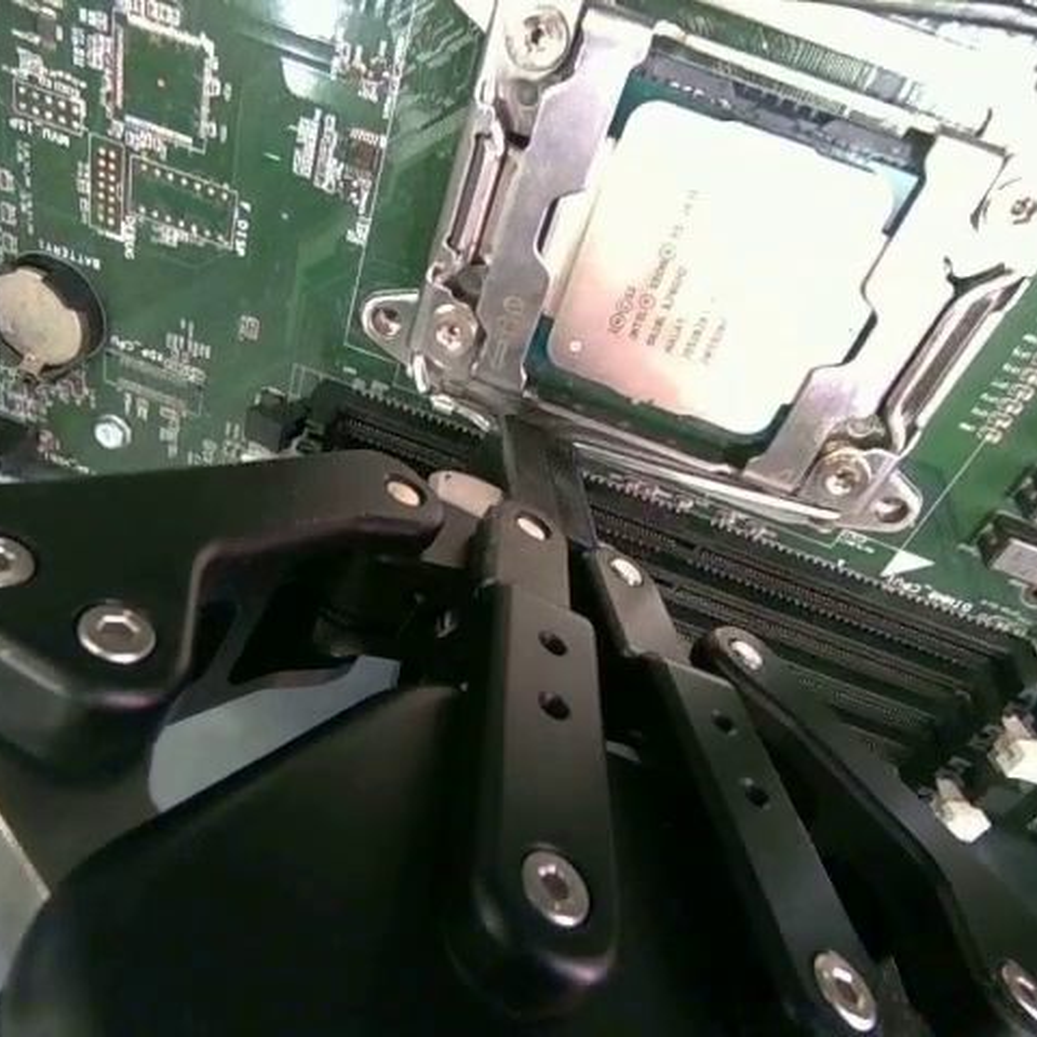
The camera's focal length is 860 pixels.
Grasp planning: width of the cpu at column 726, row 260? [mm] That'd be about 44 millimeters.
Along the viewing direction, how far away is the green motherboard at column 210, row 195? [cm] The green motherboard at column 210, row 195 sits about 14.8 centimeters away.
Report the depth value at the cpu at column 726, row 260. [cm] Maybe 12.6 centimeters.
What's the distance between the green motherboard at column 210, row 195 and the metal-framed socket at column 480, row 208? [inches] It comes to 2.0 inches.
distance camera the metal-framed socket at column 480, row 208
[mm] About 132 millimeters from the camera.
